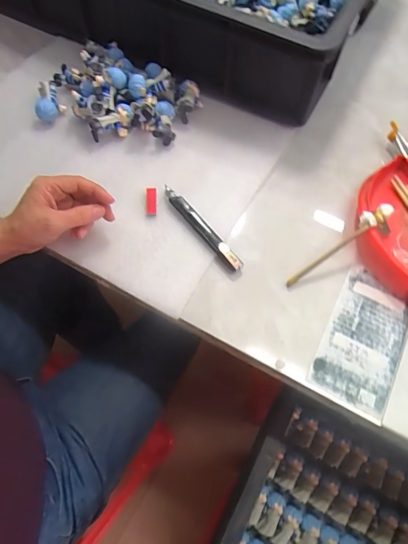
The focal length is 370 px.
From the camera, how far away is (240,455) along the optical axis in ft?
3.29

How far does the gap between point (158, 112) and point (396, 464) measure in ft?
2.02

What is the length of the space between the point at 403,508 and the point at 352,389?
0.32m

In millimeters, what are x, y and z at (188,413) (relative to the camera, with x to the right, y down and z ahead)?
(-46, 423, 1107)

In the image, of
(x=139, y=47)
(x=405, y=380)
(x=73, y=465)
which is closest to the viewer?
(x=405, y=380)

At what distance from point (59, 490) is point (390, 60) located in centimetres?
81.3

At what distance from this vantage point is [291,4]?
1.941ft

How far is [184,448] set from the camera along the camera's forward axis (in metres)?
1.05

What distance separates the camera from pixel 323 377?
37.5cm

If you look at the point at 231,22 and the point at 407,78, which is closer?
the point at 231,22

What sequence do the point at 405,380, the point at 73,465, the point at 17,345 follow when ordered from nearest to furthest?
the point at 405,380 → the point at 73,465 → the point at 17,345

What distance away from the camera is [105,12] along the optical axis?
517mm

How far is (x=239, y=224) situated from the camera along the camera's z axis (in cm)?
45.3

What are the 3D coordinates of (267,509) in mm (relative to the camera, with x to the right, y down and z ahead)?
(92, 346, 540)

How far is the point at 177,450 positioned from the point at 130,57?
96.5 centimetres

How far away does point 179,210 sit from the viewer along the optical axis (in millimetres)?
450

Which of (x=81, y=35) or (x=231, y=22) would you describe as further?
(x=81, y=35)

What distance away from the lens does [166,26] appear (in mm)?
492

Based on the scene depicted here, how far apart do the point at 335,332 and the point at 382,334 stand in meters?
0.05

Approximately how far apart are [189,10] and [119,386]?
510 millimetres

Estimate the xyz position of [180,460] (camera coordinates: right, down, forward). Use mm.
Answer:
(-64, 525, 1034)

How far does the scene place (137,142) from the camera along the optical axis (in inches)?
19.81
